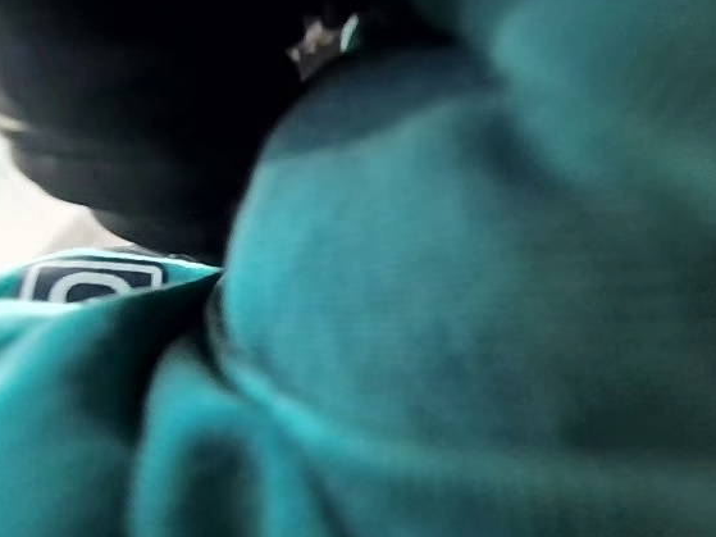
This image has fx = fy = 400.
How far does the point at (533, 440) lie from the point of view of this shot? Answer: roughly 50 millimeters
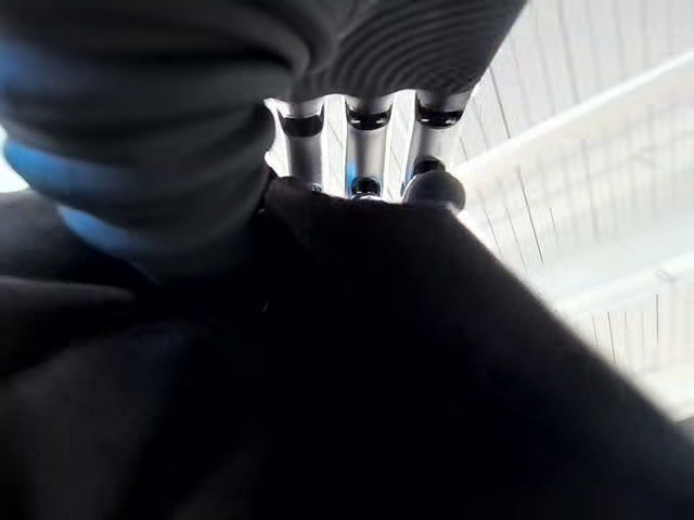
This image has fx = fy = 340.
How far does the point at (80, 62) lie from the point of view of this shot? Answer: roughly 51 millimeters
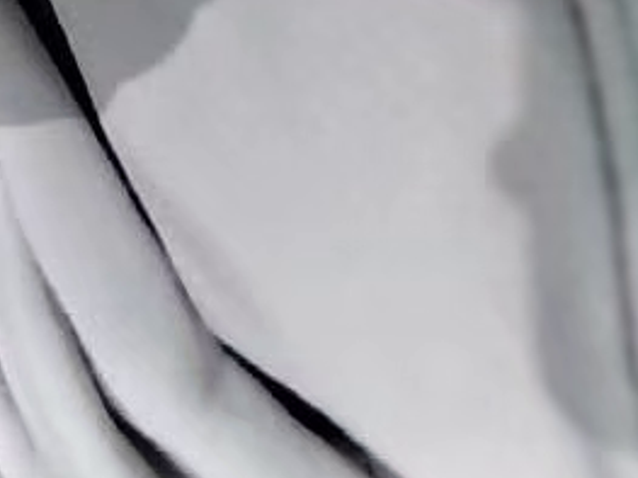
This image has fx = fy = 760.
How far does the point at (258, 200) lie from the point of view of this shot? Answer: roughly 79 millimeters
